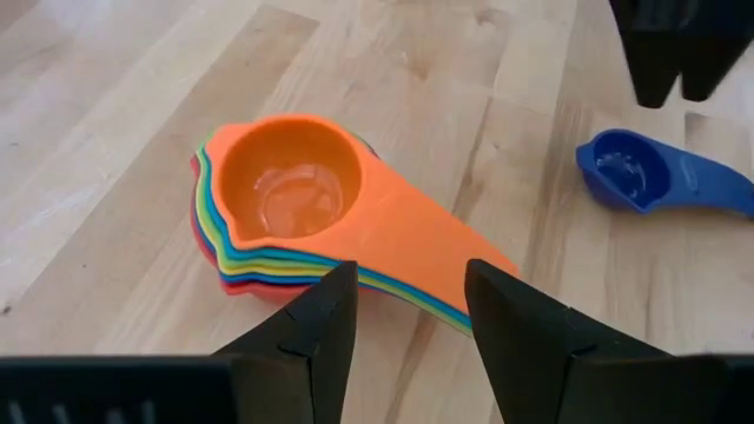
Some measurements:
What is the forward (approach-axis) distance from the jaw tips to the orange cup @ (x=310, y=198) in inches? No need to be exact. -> 2 inches
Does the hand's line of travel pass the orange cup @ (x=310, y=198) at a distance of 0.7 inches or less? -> No
